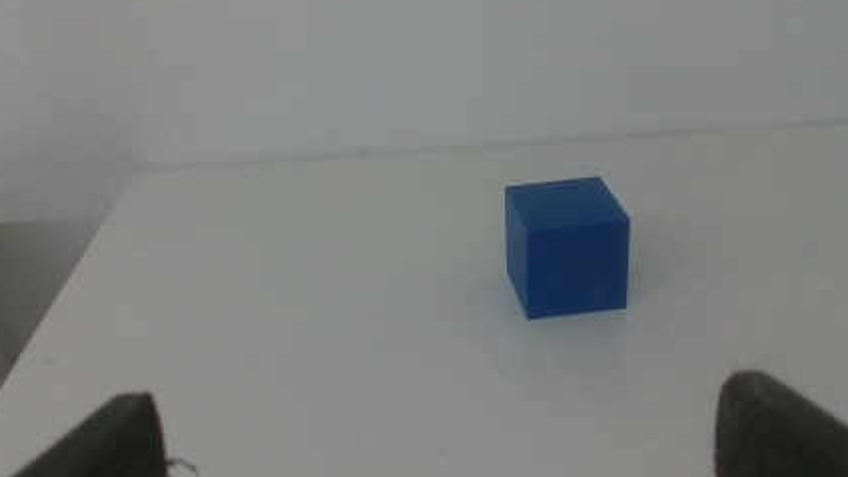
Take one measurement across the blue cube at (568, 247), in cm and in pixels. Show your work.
Real size ≈ 6.5 cm
Opposite edges: (561, 182), (576, 311)
Size in the image = √((576 - 561)² + (311 - 182)²) = 130 px
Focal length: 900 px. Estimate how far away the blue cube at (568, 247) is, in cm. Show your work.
Depth = focal length × real size / size in the image = 900 × 6.5 / 130 = 45.0 cm
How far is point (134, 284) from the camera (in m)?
0.514
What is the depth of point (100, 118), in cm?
64.5
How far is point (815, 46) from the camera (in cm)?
62.0
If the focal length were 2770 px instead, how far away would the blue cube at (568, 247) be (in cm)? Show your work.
Depth = focal length × real size / size in the image = 2770 × 6.5 / 130 = 138.5 cm
